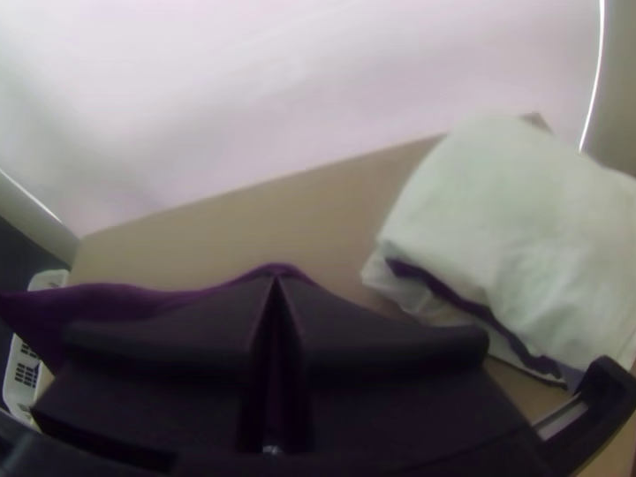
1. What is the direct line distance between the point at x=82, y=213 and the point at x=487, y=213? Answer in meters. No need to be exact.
About 1.19 m, straight-line.
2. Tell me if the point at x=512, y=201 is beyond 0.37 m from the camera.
No
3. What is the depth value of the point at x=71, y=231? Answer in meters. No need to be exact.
About 1.01 m from the camera.
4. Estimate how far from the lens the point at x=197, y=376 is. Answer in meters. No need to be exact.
About 0.04 m from the camera.
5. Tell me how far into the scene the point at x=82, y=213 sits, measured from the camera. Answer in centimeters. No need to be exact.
Roughly 87 cm.
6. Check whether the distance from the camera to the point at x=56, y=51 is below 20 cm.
No
